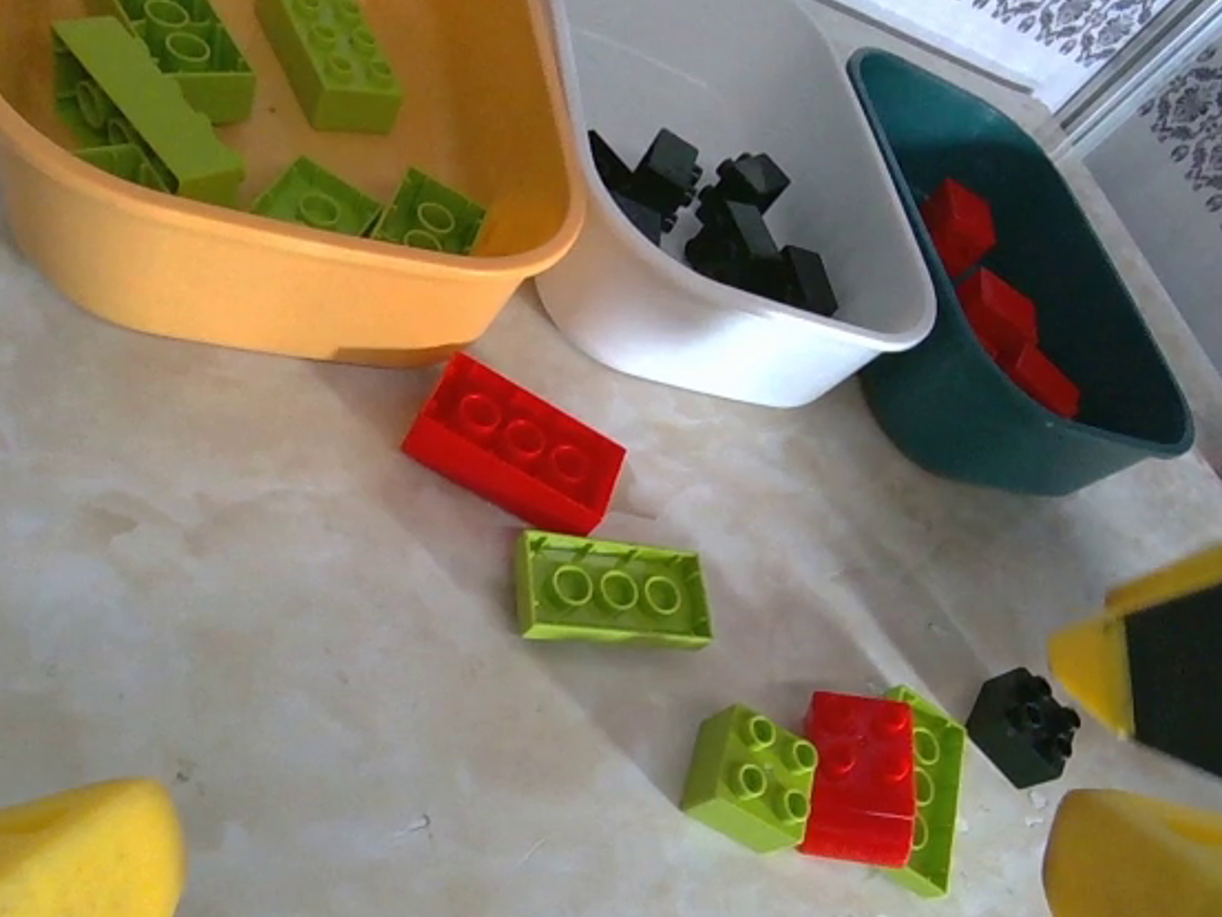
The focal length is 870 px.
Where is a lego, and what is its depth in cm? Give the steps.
Location: (513, 443)
Edge pixels: (428, 400), (609, 506)
Apparent size = sqrt((609 - 428)**2 + (506 - 400)**2) = 210 px
True size ~ 6.4 cm
Depth = focal length * true size / apparent size = 870 * 6.4 / 210 = 26.5 cm
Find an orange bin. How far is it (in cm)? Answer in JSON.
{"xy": [246, 275], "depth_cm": 22.2}
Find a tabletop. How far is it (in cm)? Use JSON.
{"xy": [202, 615], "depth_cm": 22.0}
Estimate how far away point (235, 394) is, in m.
0.25
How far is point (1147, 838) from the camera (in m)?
0.08
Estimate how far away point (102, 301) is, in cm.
23.2
